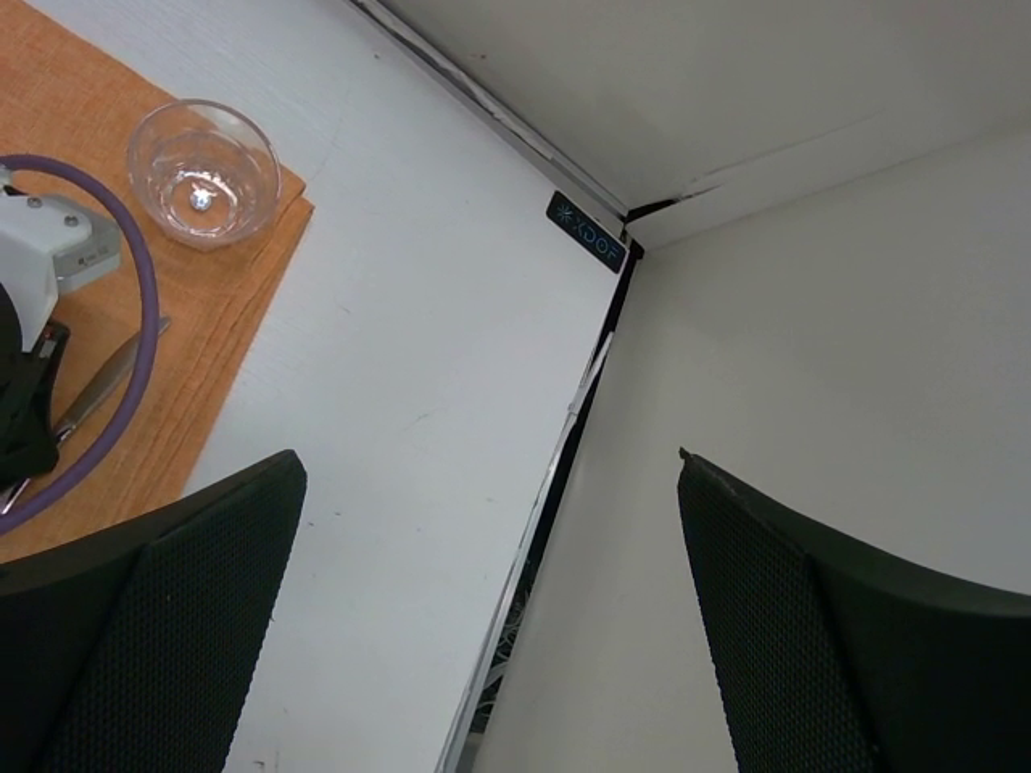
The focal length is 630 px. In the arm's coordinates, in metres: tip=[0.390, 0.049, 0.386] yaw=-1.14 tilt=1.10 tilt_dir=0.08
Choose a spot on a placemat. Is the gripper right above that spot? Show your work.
Placemat: at (73, 105)
Going straight down, the gripper lands at: (224, 460)
Error right in the picture ≈ -0.106 m
Error up in the picture ≈ 0.229 m
Picture right, in the arm's axes = (cos(yaw), sin(yaw)) = (cos(-1.14), sin(-1.14)) = (0.418, -0.909)
Picture up, in the arm's axes = (-sin(yaw), cos(yaw)) = (0.909, 0.418)
Move = error right × picture right + error up × picture up = -0.106 × (0.418, -0.909) + 0.229 × (0.909, 0.418) = (0.164, 0.192) m
Goal = tip + move = (0.390, 0.049) + (0.164, 0.192) = (0.554, 0.241) m
Length of the move = √(0.164² + 0.192²) = 0.253 m
Lined up (within 0.02 m)? 0.253 ≥ 0.02, so no
